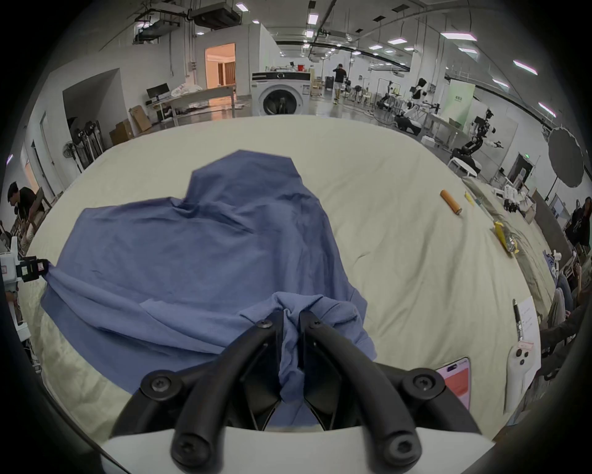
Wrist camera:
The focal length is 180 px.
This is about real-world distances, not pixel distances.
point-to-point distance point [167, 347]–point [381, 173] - 18.5 in.
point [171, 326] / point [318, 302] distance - 4.7 in.
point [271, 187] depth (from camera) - 10.6 in.
